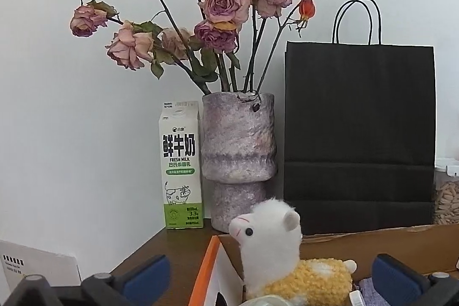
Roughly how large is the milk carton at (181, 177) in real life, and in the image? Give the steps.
Real size ~ 23.1 cm
Edges: (178, 102), (183, 227)
Size in pixels = sqrt((183 - 178)**2 + (227 - 102)**2) = 125 px
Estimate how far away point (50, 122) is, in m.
0.67
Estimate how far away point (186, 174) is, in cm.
55.0
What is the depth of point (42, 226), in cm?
72.8
